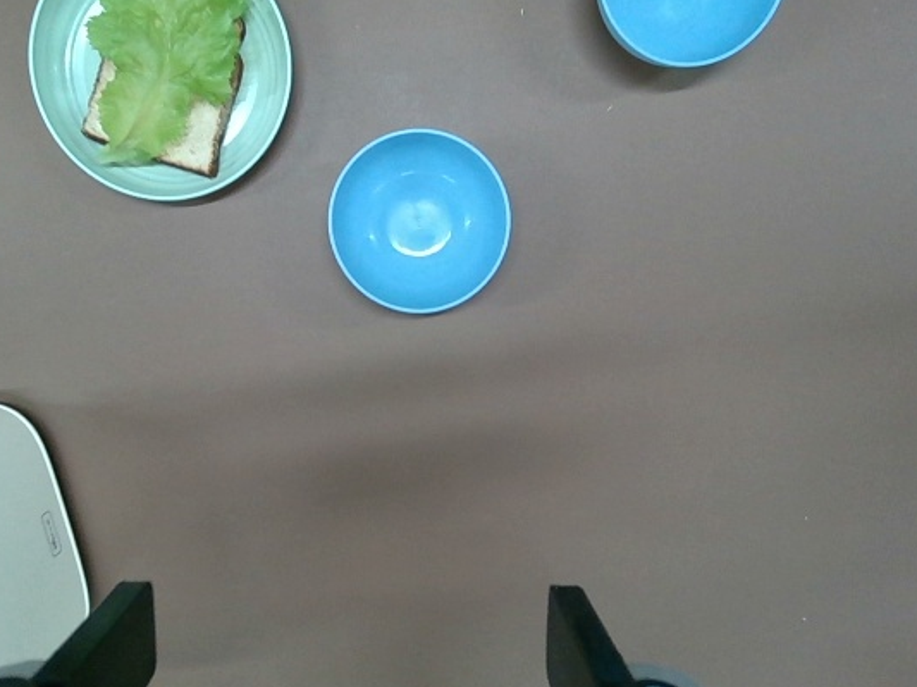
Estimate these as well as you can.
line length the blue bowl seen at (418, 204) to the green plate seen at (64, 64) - 29.6 centimetres
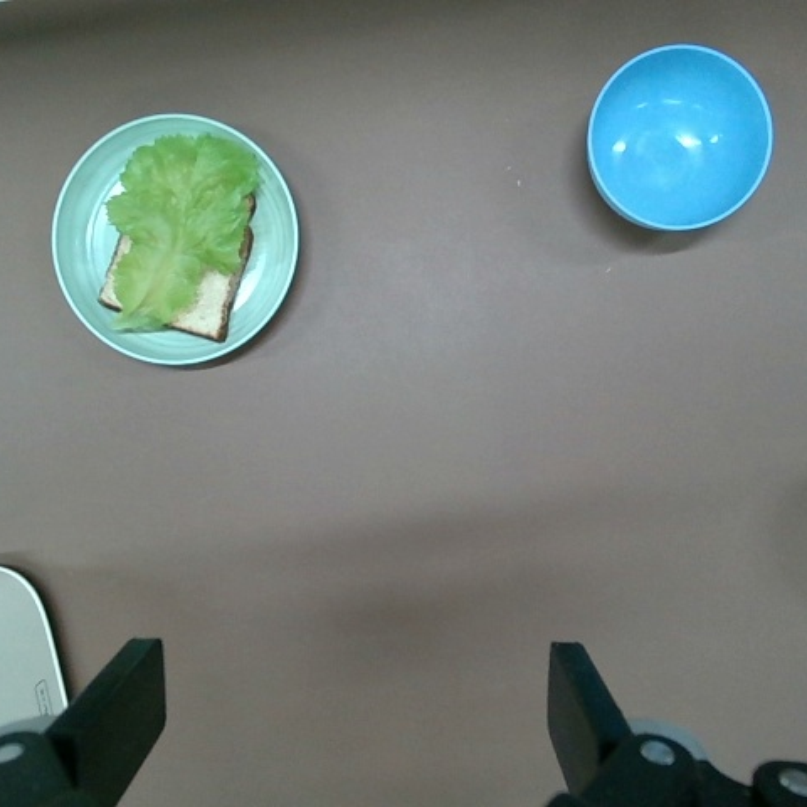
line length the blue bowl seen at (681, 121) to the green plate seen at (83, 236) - 49.0 centimetres
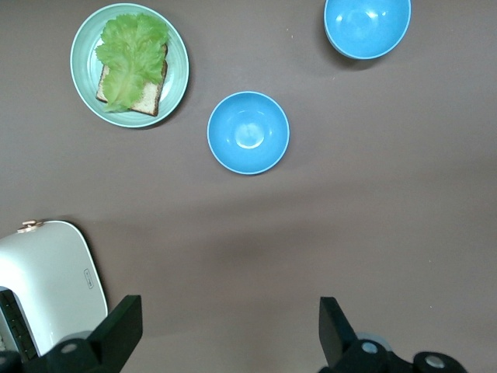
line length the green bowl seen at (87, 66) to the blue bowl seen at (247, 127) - 29.6 centimetres
